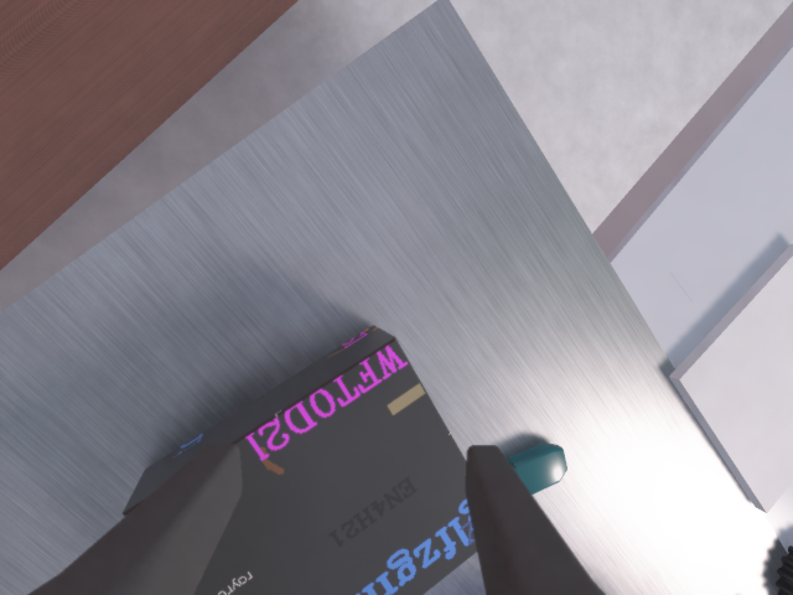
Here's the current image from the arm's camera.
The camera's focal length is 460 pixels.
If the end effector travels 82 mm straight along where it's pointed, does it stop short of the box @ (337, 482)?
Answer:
no
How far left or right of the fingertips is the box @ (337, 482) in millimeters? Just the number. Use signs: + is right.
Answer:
-10
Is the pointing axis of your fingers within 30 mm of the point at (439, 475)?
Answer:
no
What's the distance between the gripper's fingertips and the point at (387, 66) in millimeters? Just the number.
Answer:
147
